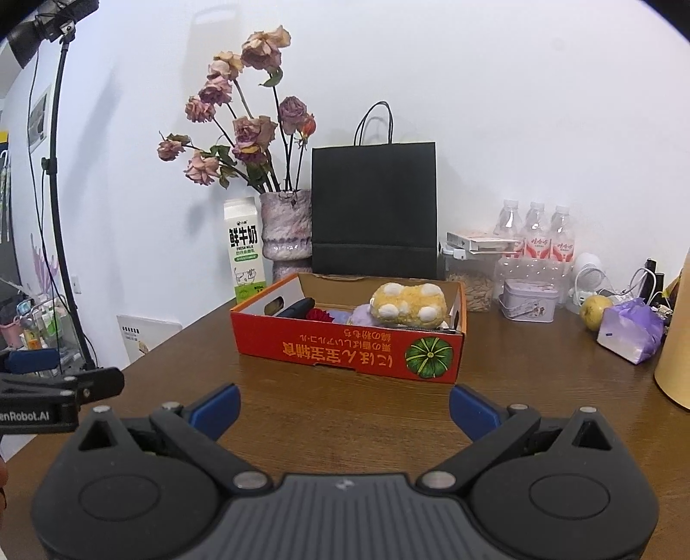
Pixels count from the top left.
Input: What's the camera-distance offset of the surface at (221, 315) beyond the surface at (450, 447)? Give it in cm. No need to be exact.
Output: ~35 cm
Input: What's the camera-distance offset of the surface at (336, 266) beyond the surface at (306, 434)? Give it in cm. No need to be exact.
Output: ~34 cm
Input: What's the camera-distance offset of the surface at (196, 269) beyond the surface at (329, 267)? Give it in cm. No need to be exact.
Output: ~24 cm
Input: Please tell me the depth of the surface at (301, 171) as seen from the camera. Give it in cm. No need to be exact.
Output: ~71 cm
Input: Let me check the distance from the surface at (329, 267) to the surface at (196, 269). Give it in cm. No need to be exact.
Output: ~49 cm
Input: I want to know how far the surface at (306, 434) is from the surface at (221, 315). Give it in cm. No need to be exact.
Output: ~41 cm
